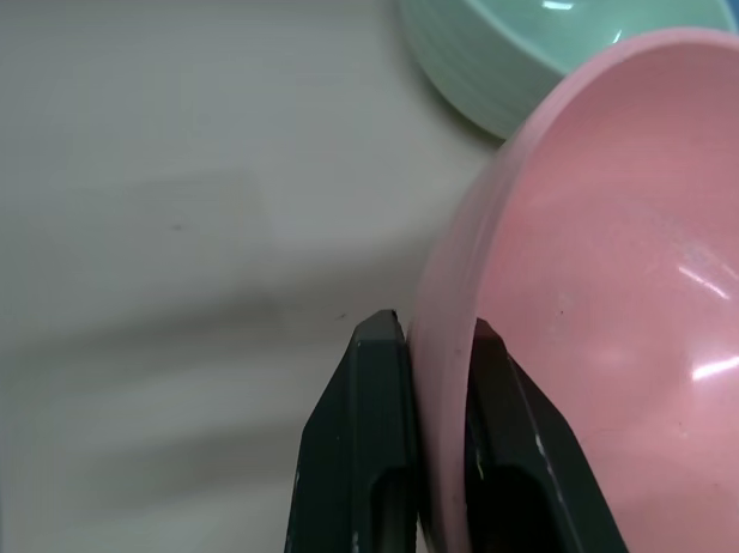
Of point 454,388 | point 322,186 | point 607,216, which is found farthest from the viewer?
point 322,186

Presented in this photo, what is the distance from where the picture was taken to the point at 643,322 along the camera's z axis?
0.137 metres

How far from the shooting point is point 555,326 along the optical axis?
5.05 inches

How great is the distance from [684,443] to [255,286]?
0.136 metres

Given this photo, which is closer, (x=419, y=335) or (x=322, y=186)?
(x=419, y=335)

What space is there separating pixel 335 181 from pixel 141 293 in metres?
0.074

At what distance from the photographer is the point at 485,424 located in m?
0.061

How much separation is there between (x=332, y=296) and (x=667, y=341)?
0.102 metres

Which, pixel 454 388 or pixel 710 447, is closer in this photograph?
pixel 454 388

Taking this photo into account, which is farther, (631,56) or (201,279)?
(201,279)

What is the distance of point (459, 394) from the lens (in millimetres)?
63

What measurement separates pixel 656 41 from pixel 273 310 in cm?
11.4

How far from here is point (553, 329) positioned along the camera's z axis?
0.128 meters

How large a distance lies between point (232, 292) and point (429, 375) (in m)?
0.093

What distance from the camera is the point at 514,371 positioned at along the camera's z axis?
0.233 ft

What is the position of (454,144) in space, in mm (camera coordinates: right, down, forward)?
(34, -53, 187)

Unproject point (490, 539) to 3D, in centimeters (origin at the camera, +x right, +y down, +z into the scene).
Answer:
(1.5, 3.3, 6.0)

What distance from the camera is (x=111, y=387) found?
5.07 inches

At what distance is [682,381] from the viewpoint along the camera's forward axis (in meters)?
0.141

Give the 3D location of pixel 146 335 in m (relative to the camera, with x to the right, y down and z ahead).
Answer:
(-0.064, 0.017, 0.135)

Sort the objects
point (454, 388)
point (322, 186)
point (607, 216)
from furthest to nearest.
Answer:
point (322, 186) → point (607, 216) → point (454, 388)

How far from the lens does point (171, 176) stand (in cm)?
15.0
